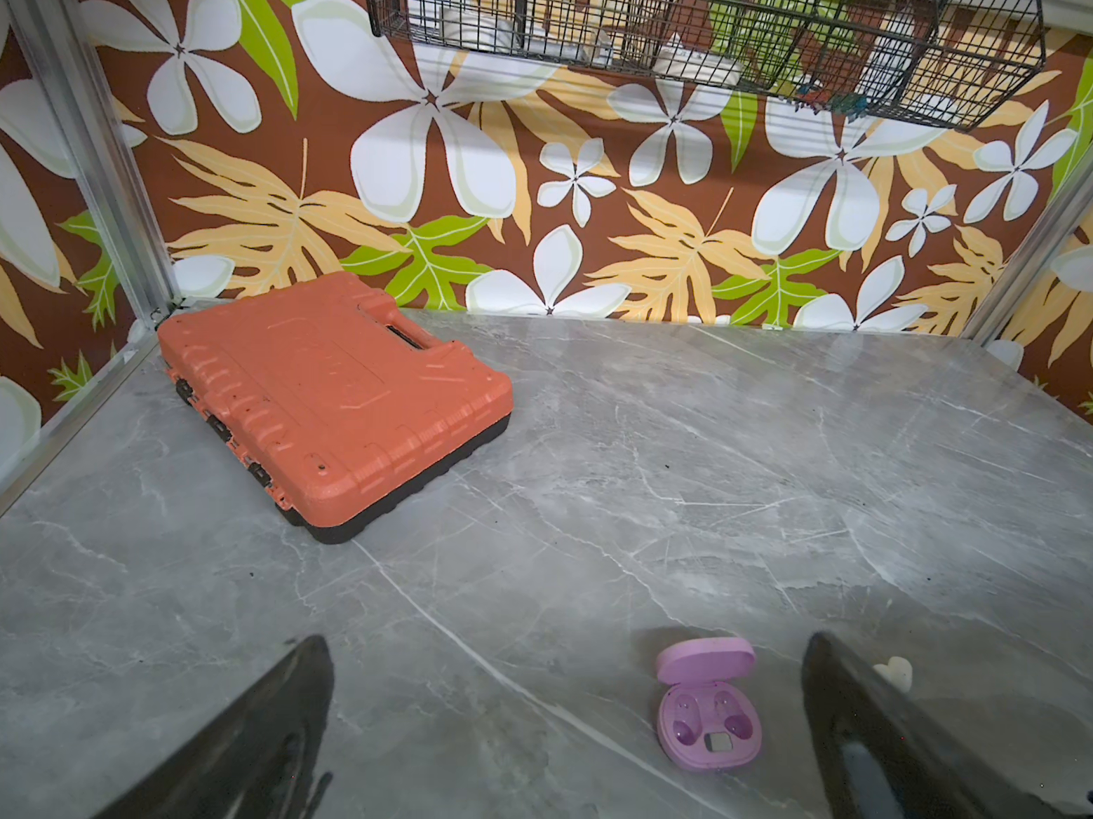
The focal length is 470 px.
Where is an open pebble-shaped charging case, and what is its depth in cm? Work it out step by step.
Location: (706, 714)
Edge pixels: (659, 708), (748, 700)
Span in the image = sqrt((748 - 659)**2 + (708 - 700)**2) = 89 px
Real span ~ 5.5 cm
Distance = focal length * real span / span in the image = 470 * 5.5 / 89 = 29.0 cm
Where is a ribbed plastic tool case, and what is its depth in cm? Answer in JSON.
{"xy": [331, 409], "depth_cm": 36.1}
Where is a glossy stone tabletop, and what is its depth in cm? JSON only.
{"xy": [696, 455], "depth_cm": 46.5}
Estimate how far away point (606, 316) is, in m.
0.686
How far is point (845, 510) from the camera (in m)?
0.435
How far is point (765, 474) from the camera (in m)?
0.457
